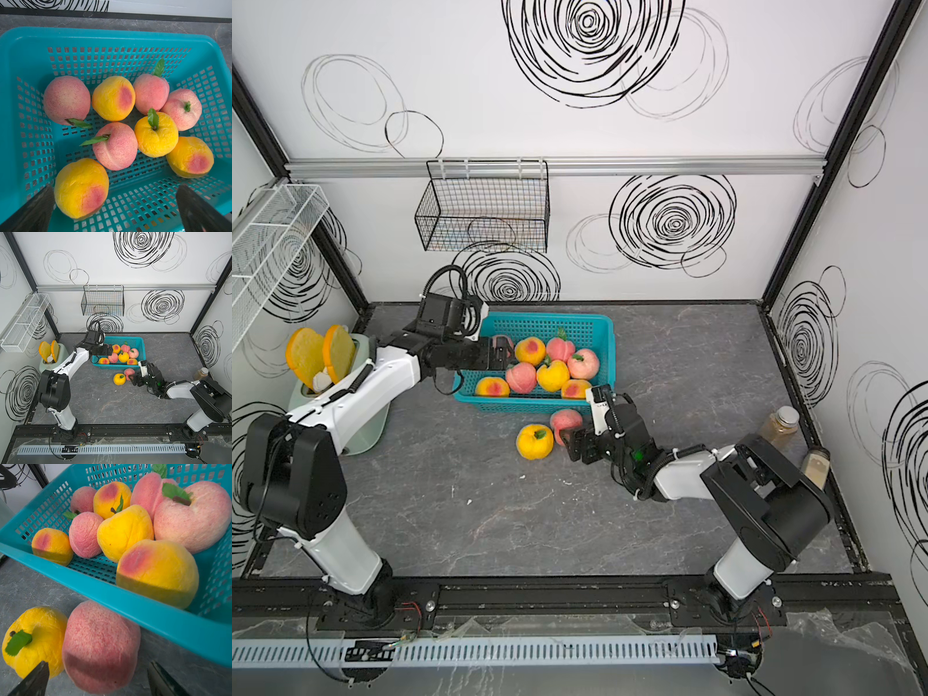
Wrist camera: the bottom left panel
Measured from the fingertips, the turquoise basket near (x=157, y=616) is 5.6 centimeters away.
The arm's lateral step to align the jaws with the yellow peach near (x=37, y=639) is 6.3 centimeters left.
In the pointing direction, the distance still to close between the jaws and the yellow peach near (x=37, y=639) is 3.0 centimeters.
